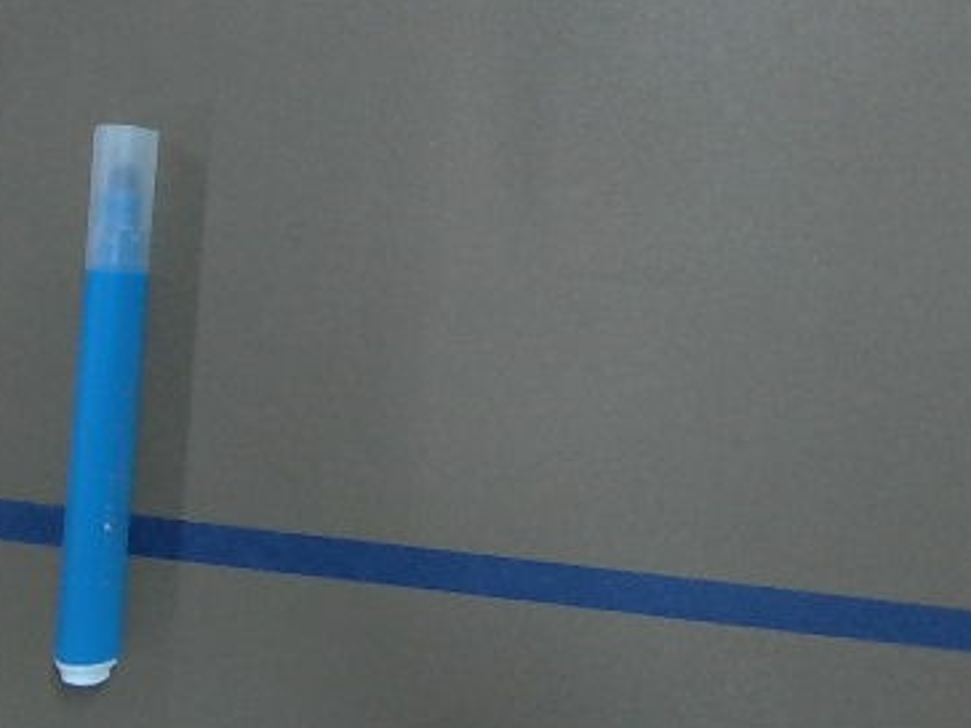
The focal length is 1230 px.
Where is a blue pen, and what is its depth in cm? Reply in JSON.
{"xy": [126, 153], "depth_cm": 29.9}
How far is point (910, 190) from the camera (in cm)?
30.1
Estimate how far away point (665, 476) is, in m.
0.300
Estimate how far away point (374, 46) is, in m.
0.307
